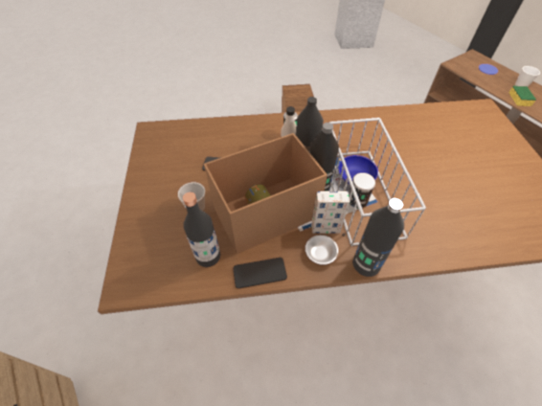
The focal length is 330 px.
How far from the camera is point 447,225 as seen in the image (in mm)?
1109

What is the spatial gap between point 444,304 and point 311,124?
1.45 meters

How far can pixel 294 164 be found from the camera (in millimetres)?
1136

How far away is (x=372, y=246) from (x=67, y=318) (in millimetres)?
1755

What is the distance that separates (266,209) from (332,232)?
0.27 meters

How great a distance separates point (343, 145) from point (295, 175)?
1.001 feet

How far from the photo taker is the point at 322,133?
95.8cm

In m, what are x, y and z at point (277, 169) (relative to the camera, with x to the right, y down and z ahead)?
(0.022, -0.118, 1.150)

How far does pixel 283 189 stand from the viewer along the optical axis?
1.20 m

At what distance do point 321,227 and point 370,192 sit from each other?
20.0 centimetres

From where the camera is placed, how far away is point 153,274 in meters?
1.01

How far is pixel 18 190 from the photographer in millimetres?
2389

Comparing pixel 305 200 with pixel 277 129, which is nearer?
pixel 305 200

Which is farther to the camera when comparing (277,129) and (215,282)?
(277,129)

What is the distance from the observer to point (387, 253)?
889 mm

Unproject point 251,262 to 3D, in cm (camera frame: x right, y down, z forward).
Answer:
(-5.9, 18.2, 102.4)

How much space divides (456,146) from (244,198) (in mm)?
890

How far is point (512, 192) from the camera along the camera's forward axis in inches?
46.89

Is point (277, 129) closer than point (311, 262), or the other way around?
point (311, 262)

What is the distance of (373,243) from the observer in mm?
862

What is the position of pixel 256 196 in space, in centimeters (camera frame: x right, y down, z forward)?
(-4.7, -2.1, 108.5)
